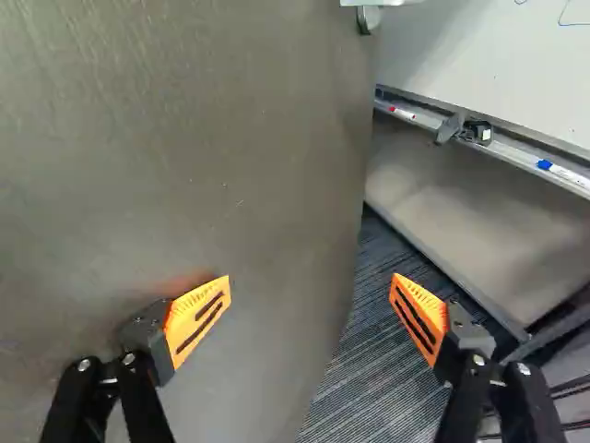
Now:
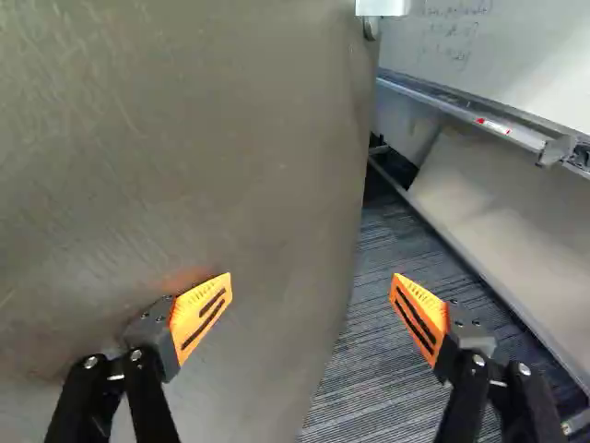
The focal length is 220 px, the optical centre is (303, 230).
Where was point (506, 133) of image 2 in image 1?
[412, 118]
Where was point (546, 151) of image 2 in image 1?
[441, 130]
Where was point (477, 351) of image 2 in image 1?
on the gripper
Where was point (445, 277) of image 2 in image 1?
[390, 253]
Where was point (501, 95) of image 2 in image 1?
[403, 83]
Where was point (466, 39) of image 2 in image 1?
hidden
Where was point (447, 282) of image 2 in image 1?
[392, 258]
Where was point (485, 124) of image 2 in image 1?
[395, 111]
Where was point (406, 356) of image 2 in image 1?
[360, 333]
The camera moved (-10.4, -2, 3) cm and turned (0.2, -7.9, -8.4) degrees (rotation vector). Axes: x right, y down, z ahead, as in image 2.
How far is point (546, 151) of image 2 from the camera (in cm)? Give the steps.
In image 1: (441, 130)
Lens distortion: too large to triangulate
Depth ~ 55.5 cm
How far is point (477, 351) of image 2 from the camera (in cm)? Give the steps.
In image 1: it moves with the camera, so can't triangulate
Depth ~ 11.3 cm
